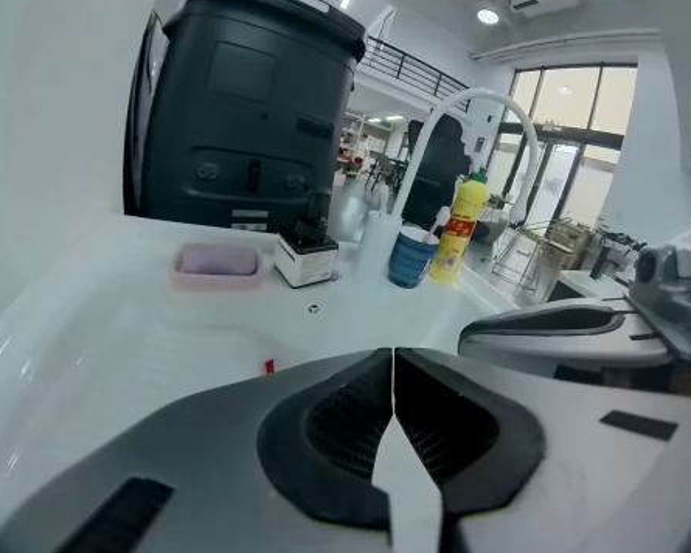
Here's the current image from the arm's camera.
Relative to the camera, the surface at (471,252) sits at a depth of 235.9 centimeters.
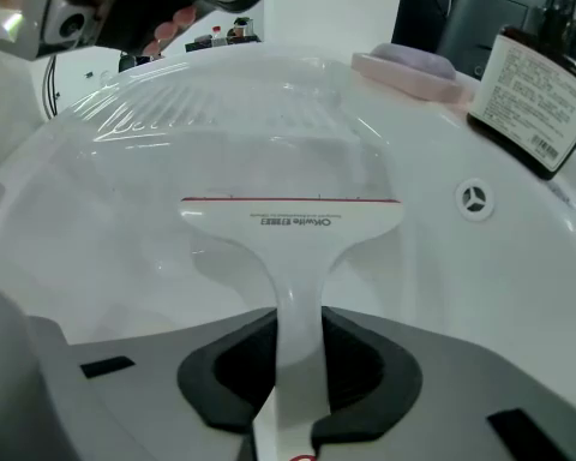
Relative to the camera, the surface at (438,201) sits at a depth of 10.5 centimeters.
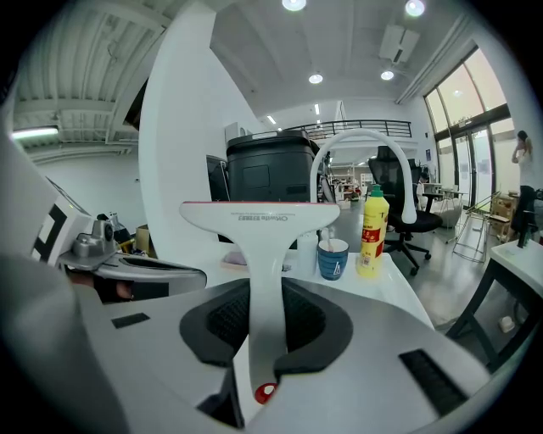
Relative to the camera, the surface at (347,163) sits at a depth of 452.4 centimeters.
